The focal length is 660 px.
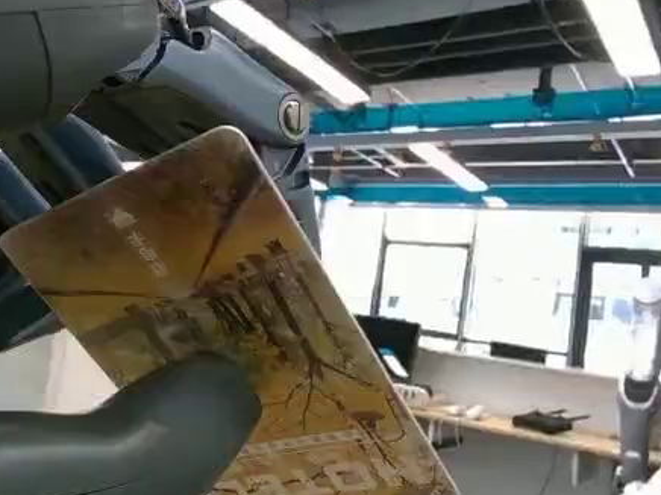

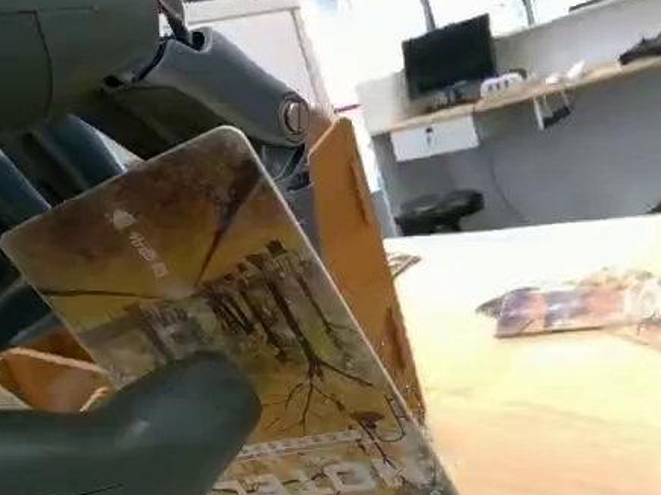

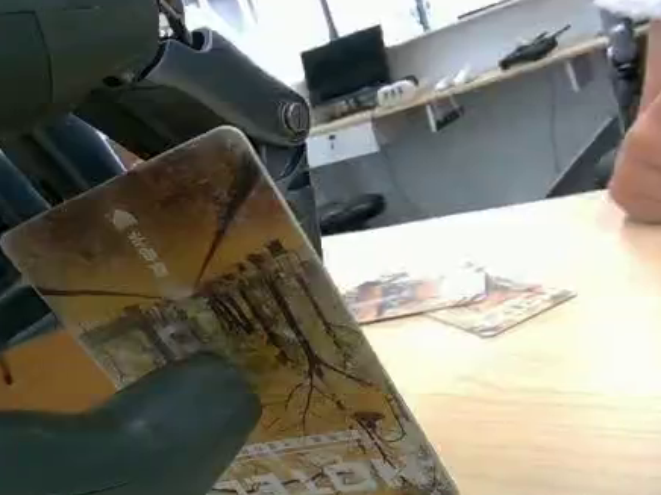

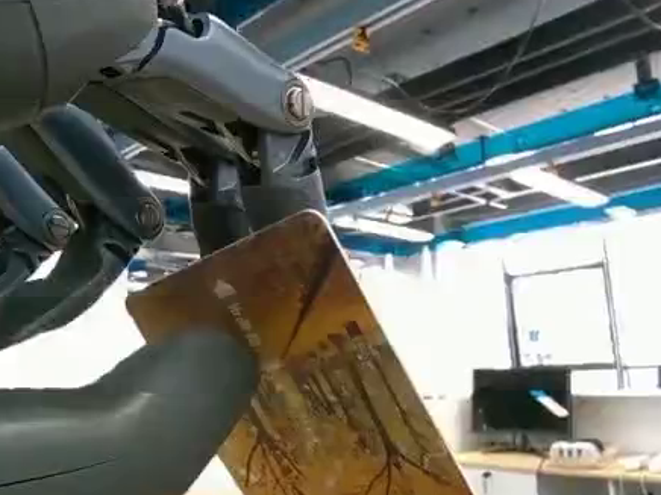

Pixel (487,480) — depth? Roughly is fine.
approximately 9 ft
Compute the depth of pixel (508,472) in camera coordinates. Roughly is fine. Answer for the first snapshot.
approximately 8 ft
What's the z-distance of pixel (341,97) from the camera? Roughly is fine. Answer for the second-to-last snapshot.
approximately 10 ft
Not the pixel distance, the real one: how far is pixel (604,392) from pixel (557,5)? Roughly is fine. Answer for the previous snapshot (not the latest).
approximately 9 ft
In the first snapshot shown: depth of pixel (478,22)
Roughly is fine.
approximately 13 ft
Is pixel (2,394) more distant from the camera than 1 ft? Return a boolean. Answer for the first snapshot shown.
true
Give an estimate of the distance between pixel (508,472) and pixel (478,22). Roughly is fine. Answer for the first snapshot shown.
approximately 9 ft
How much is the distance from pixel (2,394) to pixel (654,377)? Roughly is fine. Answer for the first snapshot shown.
approximately 6 ft
